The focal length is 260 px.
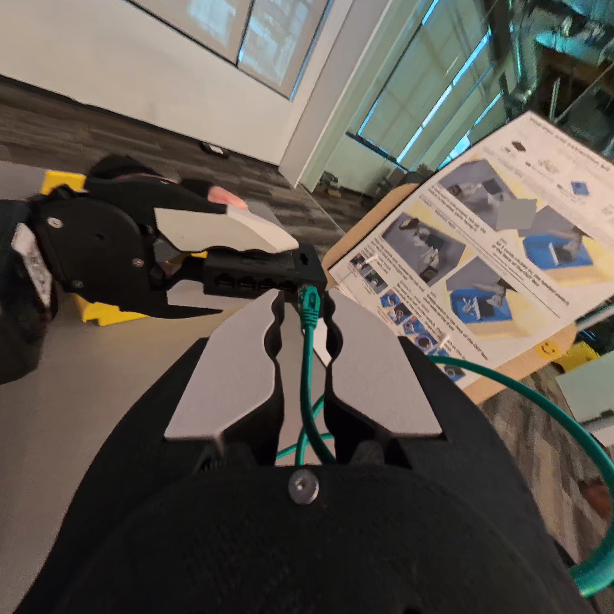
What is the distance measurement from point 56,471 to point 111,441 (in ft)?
0.988

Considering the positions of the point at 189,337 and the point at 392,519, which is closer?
the point at 392,519

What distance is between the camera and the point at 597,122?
4.412 metres

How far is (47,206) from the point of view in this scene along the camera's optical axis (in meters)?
0.138

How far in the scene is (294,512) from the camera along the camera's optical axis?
4.7 centimetres

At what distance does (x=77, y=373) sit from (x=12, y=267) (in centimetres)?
26.6

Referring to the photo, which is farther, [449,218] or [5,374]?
[449,218]

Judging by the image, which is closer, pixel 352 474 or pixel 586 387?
pixel 352 474

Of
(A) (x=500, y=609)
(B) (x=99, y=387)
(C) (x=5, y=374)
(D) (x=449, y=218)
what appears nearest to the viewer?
(A) (x=500, y=609)

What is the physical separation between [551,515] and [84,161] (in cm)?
380.7

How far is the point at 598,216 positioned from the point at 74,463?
70.7 centimetres

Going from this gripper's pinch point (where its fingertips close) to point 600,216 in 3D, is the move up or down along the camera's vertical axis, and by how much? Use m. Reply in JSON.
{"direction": "up", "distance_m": 0.119}

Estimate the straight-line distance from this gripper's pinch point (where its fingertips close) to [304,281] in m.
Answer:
0.035

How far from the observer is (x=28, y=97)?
1775mm

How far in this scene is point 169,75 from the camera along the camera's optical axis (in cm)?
216.8

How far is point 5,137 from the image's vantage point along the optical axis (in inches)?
56.54

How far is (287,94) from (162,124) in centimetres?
140.4

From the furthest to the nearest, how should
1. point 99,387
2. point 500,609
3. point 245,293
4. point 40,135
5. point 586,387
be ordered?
point 586,387
point 40,135
point 99,387
point 245,293
point 500,609

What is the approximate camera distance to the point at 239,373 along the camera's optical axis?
0.080m

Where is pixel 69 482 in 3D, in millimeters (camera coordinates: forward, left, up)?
(251, 231, -170)

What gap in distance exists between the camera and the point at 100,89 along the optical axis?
2.002 m

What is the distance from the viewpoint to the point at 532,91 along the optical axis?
424.2 centimetres

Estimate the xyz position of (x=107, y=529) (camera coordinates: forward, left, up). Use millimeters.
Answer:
(47, 37, -41)

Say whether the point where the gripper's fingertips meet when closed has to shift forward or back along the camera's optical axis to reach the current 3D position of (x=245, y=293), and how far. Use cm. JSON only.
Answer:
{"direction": "forward", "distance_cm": 3.3}

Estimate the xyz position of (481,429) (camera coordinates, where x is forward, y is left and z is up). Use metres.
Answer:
(0.064, -0.043, -0.031)

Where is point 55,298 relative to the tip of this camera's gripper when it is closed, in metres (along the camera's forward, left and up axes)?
(0.009, 0.150, -0.002)

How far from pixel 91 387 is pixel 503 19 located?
6082 millimetres
